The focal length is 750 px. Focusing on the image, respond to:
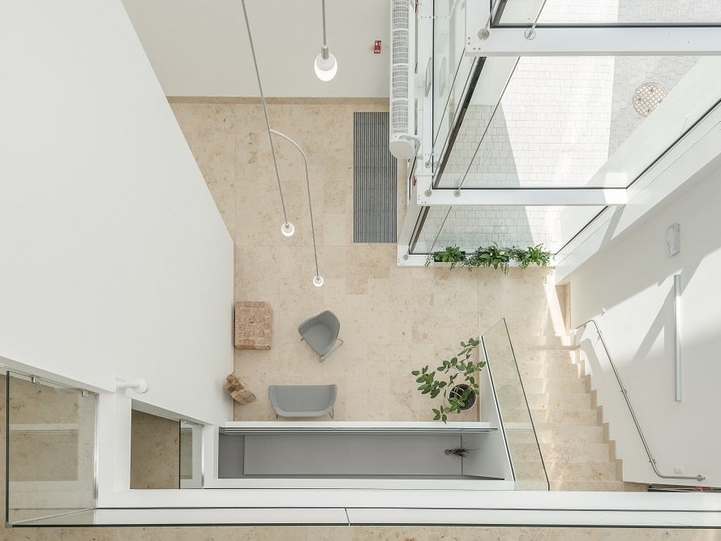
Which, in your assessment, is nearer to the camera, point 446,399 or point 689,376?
point 689,376

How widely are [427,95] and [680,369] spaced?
9.80 ft

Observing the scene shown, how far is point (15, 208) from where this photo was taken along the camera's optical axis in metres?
2.66

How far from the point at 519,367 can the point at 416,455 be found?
5.69 ft

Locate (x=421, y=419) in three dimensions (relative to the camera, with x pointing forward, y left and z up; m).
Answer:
(9.04, -0.73, -1.79)

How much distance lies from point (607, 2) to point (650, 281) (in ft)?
11.8

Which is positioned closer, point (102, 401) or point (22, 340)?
point (22, 340)

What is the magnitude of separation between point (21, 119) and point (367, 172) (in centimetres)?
704

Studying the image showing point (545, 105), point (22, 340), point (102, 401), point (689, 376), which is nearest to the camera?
point (22, 340)

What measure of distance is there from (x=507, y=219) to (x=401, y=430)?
243cm

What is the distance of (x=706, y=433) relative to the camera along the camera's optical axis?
5.57m

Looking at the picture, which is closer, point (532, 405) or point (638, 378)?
point (638, 378)

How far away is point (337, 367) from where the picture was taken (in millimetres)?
9166

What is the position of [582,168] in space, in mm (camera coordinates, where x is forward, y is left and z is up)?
(6147, -1820, 837)

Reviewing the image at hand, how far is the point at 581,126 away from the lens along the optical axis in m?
5.19

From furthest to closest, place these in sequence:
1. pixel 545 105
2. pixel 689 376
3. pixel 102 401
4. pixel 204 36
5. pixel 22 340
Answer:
pixel 204 36 → pixel 689 376 → pixel 545 105 → pixel 102 401 → pixel 22 340

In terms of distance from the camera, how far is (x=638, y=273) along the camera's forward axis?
7042 millimetres

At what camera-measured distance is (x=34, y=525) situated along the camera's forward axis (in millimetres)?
2603

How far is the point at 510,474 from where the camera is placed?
664 centimetres

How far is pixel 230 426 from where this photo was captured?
7784 mm

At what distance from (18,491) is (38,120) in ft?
4.51

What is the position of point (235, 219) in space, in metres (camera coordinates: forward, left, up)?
(9.45, 1.57, 0.64)

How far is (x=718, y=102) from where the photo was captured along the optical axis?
5.25 m
